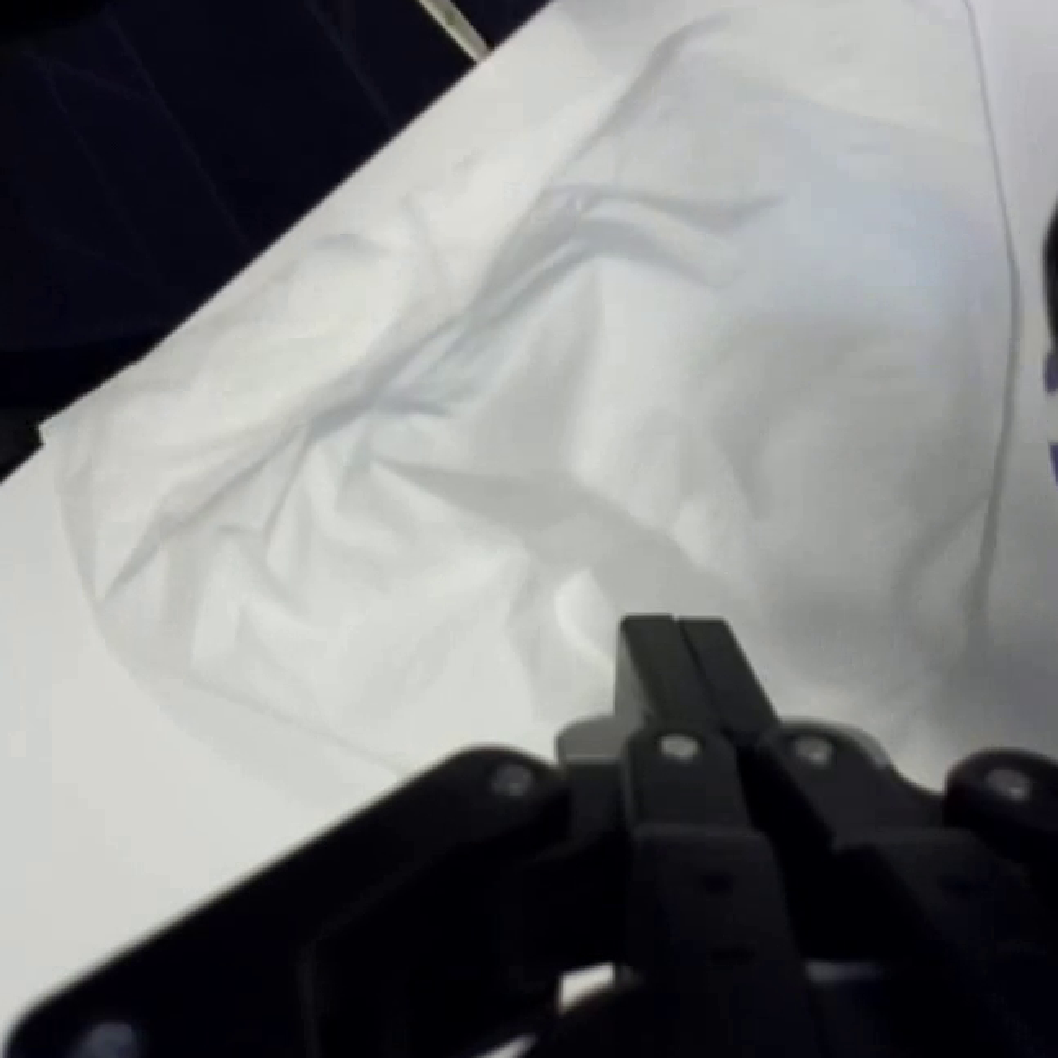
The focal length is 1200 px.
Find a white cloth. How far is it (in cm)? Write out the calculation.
Location: (609, 394)
Edges: (114, 383), (1006, 366)
Span in pixels = sqrt((1006 - 114)^2 + (383 - 366)^2) = 892 px
Actual span ≈ 17.8 cm
Depth = focal length * actual span / span in pixels = 1200 * 17.8 / 892 = 23.9 cm
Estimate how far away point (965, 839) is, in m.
0.104
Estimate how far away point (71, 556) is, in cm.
26.8
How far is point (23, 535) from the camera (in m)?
0.273
